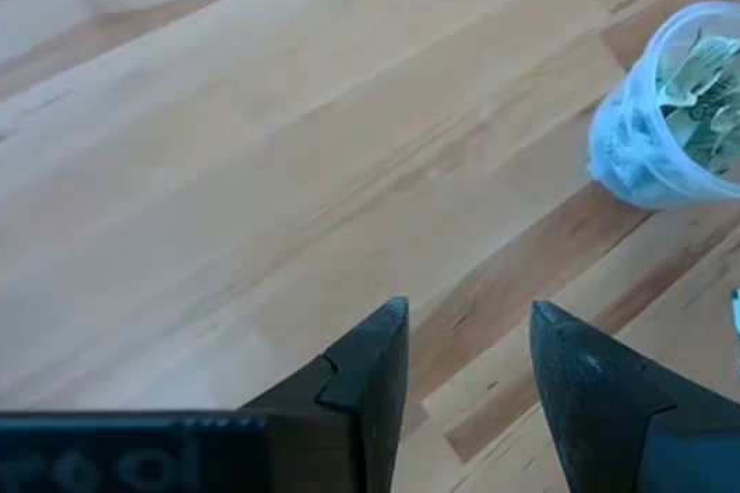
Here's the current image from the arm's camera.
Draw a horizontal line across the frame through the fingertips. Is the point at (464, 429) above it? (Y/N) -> N
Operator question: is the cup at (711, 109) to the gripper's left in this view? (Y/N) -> N
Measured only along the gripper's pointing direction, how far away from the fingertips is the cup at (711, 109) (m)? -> 0.155
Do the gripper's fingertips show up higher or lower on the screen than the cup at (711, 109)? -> lower
